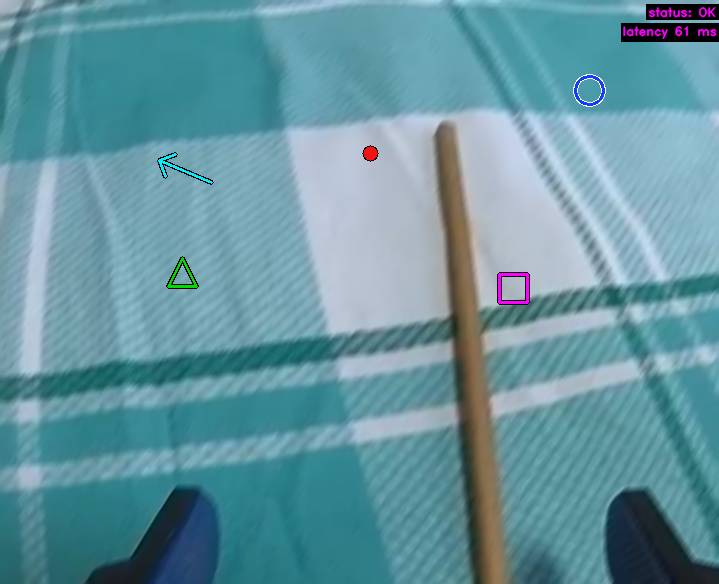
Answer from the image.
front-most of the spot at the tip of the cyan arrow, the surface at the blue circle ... the spot at the tip of the cyan arrow
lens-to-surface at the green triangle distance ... 16.9 centimetres
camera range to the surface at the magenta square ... 17.4 centimetres
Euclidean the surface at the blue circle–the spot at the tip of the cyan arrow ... 15.3 centimetres
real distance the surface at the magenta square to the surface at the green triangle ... 8.5 centimetres
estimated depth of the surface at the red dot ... 20.0 centimetres
